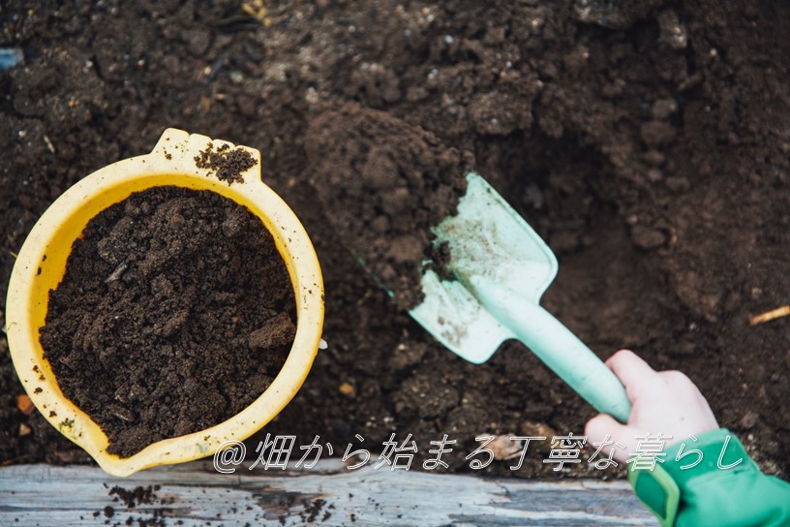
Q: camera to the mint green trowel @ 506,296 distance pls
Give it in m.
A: 0.576 m
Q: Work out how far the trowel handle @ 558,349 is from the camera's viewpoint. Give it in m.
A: 0.552 m
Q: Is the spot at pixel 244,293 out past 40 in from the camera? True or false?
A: false
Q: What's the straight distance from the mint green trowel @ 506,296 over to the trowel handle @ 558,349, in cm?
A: 4.6 cm
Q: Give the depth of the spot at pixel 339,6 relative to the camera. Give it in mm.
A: 615 mm
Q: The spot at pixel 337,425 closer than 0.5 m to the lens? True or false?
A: false
